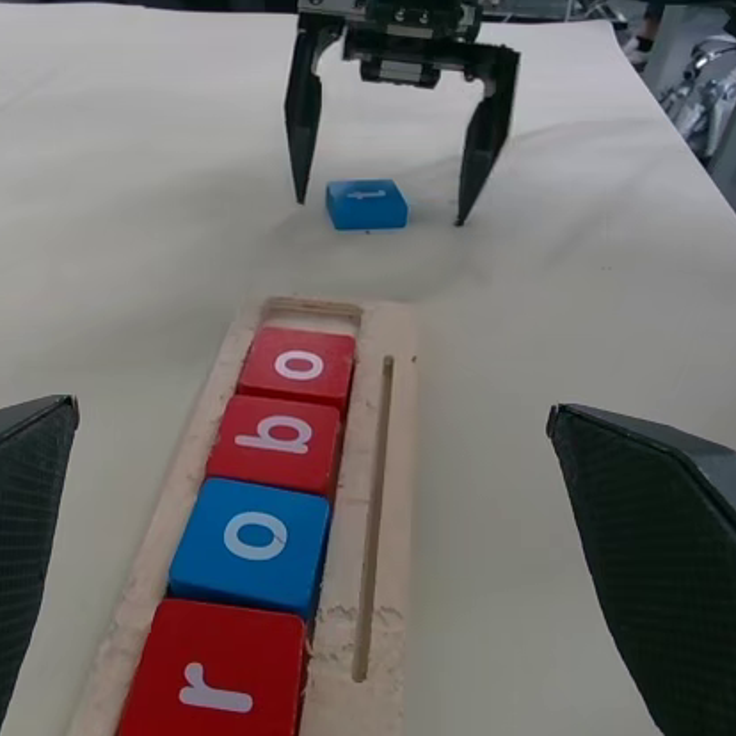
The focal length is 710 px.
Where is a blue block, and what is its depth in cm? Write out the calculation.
Position in the image: (251, 550)
Opposite edges: (183, 535), (322, 559)
Apparent span = sqrt((322 - 183)^2 + (559 - 535)^2) = 141 px
Physical span ≈ 3.1 cm
Distance from the camera = focal length * physical span / apparent span = 710 * 3.1 / 141 = 15.6 cm
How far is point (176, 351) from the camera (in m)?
0.24
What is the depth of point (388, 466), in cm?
18.8
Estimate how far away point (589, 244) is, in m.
0.29
